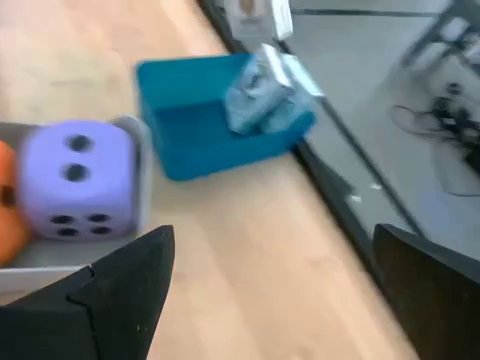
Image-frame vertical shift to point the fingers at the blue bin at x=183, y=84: up
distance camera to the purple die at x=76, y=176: 24 centimetres
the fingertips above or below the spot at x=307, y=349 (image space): above
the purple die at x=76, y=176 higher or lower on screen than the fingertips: higher
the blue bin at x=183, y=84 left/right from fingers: left by 8 centimetres
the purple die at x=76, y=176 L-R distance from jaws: left by 13 centimetres
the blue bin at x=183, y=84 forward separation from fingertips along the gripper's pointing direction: 31 centimetres
